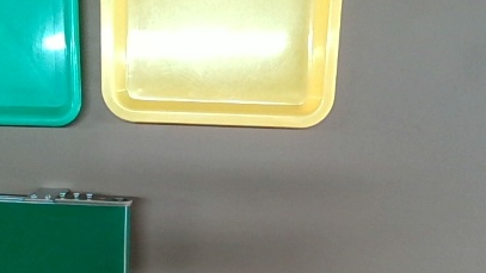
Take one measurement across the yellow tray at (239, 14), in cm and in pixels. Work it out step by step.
Actual span ≈ 26.3 cm
Edge pixels: (102, 14), (339, 14)
Span in pixels = 339 − 102 = 237 px
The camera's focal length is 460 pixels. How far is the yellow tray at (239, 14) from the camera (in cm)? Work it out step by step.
Distance from the camera = focal length × actual span ÷ span in pixels = 460 × 26.3 ÷ 237 = 51.0 cm
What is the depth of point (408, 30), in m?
0.541
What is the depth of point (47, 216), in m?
0.500
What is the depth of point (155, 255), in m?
0.580
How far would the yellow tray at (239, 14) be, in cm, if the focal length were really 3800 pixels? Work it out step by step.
Distance from the camera = focal length × actual span ÷ span in pixels = 3800 × 26.3 ÷ 237 = 421.7 cm
